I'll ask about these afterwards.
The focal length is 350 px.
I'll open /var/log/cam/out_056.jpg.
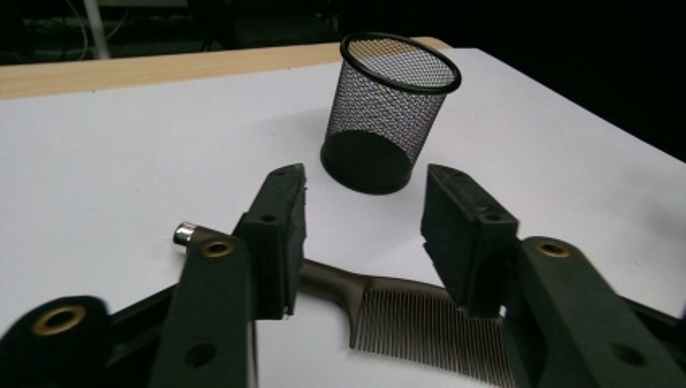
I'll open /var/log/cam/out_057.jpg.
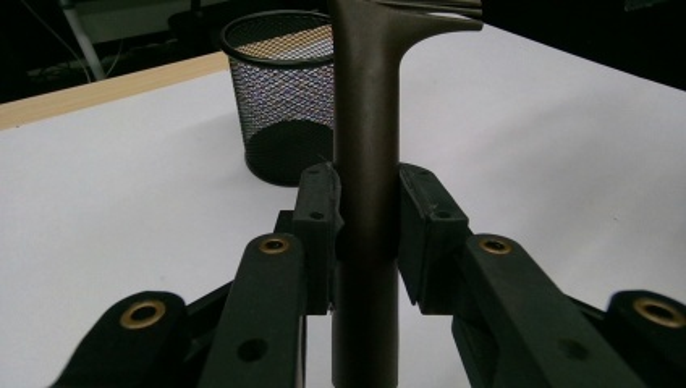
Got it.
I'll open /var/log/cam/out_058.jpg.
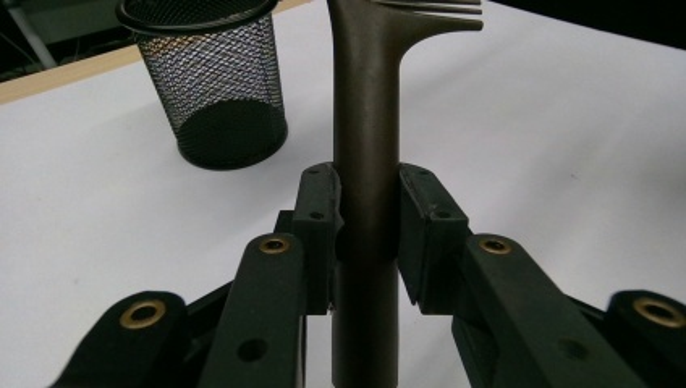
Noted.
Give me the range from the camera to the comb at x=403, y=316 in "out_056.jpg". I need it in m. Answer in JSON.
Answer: {"result_m": 0.205}
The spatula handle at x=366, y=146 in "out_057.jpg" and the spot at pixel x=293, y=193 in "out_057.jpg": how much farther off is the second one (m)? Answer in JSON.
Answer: {"result_m": 0.175}
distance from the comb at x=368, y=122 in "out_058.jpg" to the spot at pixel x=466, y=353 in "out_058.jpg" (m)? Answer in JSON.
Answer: {"result_m": 0.055}
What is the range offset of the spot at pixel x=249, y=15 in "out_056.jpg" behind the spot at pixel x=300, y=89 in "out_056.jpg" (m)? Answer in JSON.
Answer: {"result_m": 0.643}
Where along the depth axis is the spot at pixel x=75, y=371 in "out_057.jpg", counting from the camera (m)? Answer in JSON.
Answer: {"result_m": 0.047}
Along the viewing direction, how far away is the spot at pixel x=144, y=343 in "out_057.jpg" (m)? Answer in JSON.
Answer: {"result_m": 0.052}
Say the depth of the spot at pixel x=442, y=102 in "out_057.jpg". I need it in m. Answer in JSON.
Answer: {"result_m": 0.362}
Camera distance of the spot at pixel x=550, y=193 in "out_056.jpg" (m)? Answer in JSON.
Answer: {"result_m": 0.345}
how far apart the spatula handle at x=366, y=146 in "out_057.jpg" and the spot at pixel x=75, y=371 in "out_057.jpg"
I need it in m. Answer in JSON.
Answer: {"result_m": 0.066}
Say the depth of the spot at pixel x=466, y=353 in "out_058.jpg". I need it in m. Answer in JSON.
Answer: {"result_m": 0.073}
